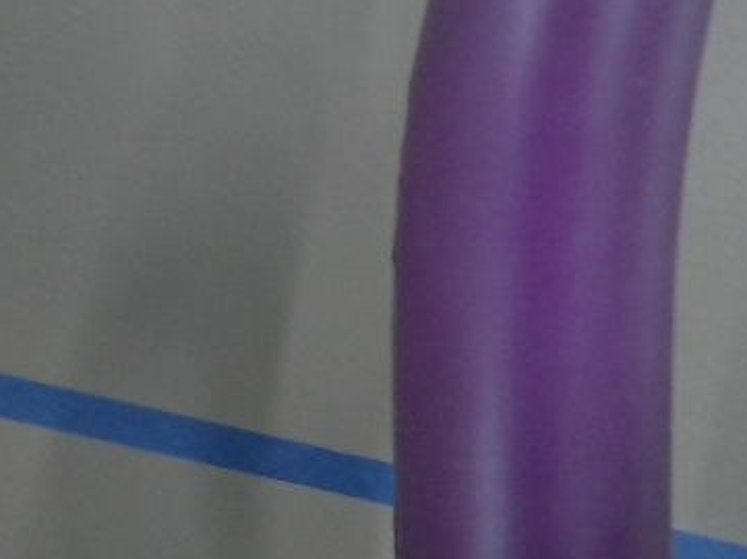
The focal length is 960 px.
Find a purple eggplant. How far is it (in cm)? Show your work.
Pixel: (551, 286)
Edges: (394, 248), (672, 270)
Span in the image = sqrt((672 - 394)^2 + (270 - 248)^2) = 279 px
Physical span ≈ 3.1 cm
Distance from the camera = focal length * physical span / span in the image = 960 * 3.1 / 279 = 10.7 cm
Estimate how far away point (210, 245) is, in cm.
22.9
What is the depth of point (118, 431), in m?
0.223
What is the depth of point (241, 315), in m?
0.228
